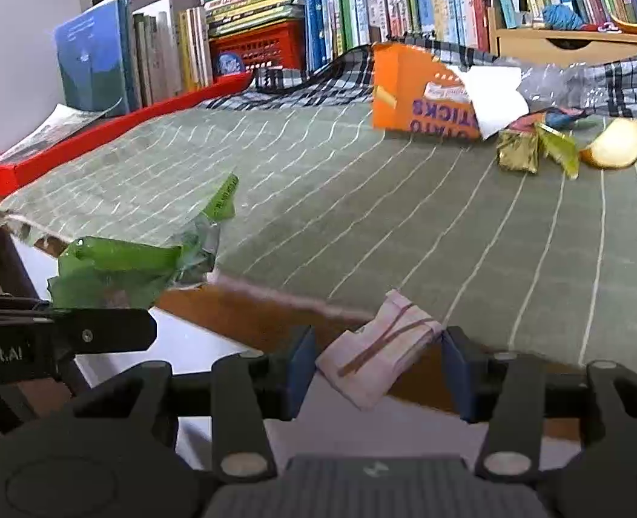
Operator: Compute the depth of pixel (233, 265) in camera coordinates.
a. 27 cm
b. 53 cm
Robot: a. 27 cm
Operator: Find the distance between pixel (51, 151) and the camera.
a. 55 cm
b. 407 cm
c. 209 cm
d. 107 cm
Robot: a. 55 cm
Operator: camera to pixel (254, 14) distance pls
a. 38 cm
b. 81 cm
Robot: b. 81 cm
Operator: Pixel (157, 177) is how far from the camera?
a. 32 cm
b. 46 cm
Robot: b. 46 cm
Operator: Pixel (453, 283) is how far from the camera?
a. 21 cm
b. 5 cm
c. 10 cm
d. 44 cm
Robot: a. 21 cm
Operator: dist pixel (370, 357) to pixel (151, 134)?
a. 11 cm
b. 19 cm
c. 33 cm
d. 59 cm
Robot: d. 59 cm
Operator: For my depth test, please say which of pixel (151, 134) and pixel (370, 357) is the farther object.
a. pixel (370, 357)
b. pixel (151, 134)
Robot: b. pixel (151, 134)
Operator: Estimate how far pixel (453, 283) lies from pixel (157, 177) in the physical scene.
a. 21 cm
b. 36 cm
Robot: b. 36 cm
